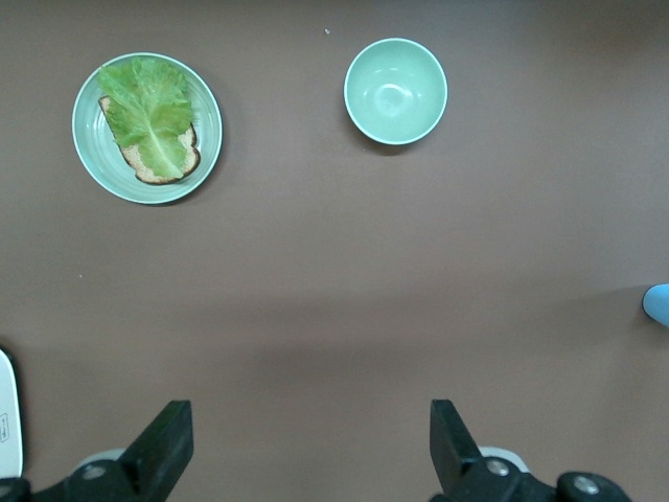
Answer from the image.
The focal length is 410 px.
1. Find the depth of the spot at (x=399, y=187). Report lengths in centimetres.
Around 58.7 centimetres.
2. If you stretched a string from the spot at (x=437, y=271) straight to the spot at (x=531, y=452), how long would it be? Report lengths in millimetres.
Around 330 millimetres.
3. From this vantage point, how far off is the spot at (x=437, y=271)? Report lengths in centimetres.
Around 60.1 centimetres.
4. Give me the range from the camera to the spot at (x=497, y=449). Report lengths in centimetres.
Around 63.0 centimetres.
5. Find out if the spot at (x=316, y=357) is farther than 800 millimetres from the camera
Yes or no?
No.
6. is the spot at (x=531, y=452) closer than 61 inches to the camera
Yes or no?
Yes.
